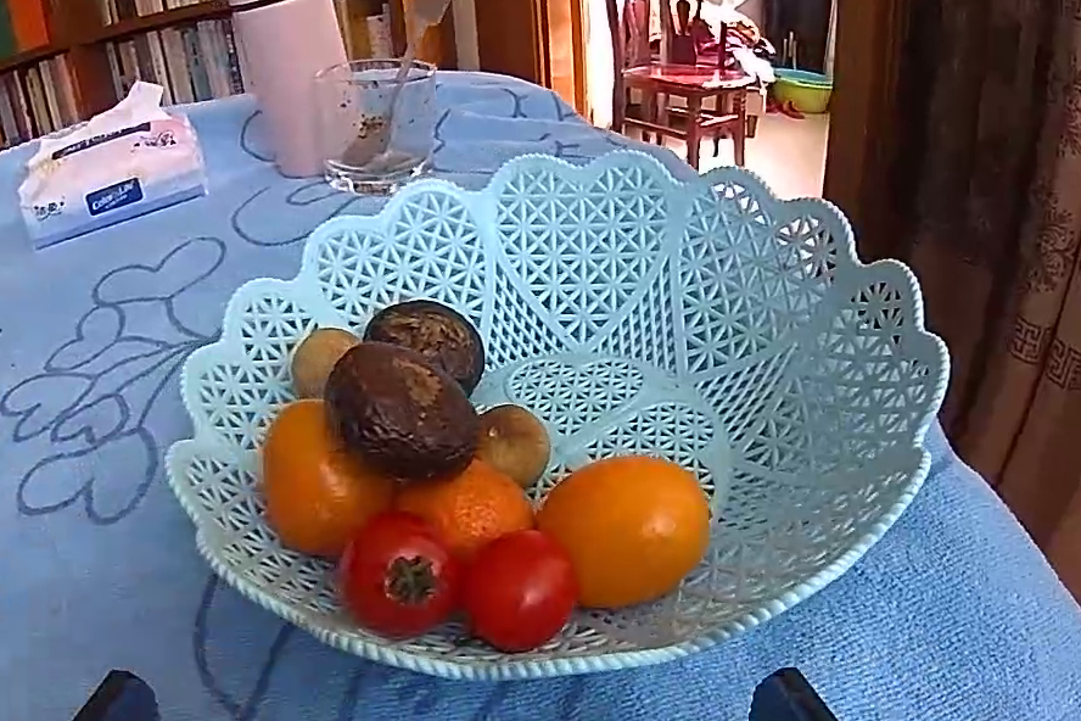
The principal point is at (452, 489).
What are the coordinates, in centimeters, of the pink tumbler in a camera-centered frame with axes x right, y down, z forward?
-9.8, -28.2, 38.4
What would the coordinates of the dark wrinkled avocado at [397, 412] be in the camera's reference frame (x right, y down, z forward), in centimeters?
-1.0, -1.3, 16.3
